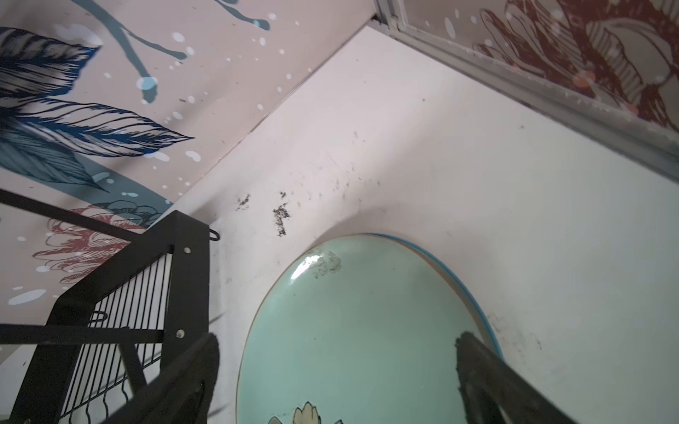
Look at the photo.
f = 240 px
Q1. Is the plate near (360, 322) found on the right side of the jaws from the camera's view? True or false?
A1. True.

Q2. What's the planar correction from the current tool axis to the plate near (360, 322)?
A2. 2.0cm right; 8.6cm down.

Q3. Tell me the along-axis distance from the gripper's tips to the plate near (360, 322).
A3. 7.9cm.

